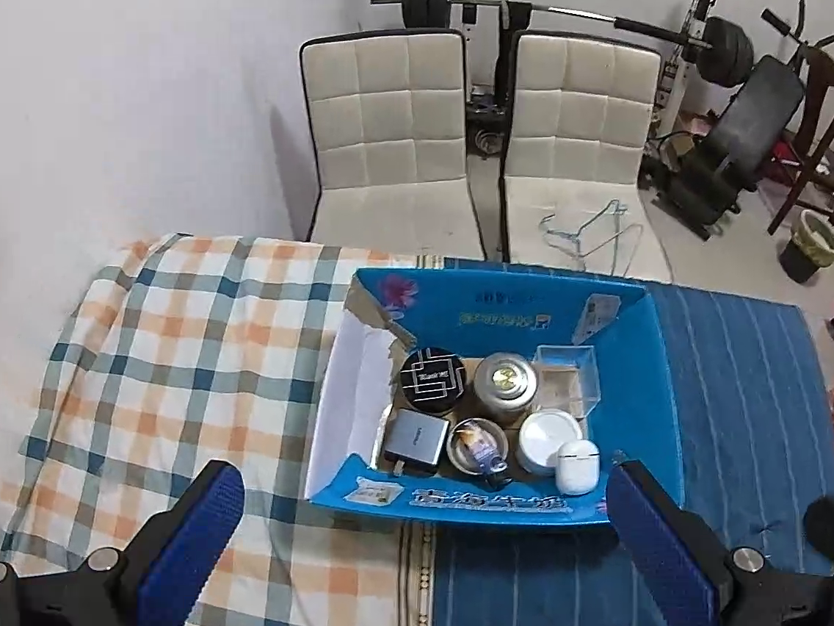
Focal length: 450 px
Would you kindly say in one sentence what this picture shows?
It shows a gripper's view of an open box of small household items, with chairs and gym equipment in the background.

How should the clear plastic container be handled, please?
Please grip it gently by its sides, as thin clear plastic may crack if squeezed.

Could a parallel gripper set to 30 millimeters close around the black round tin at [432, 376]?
nope

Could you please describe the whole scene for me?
An open blue cardboard box holding several small containers and gadgets sits on a surface covered by a checked cloth and a blue striped cloth. Two pale padded chairs stand behind it, with a barbell and other exercise equipment further back. Two dark gripper fingers reach in from the bottom corners.

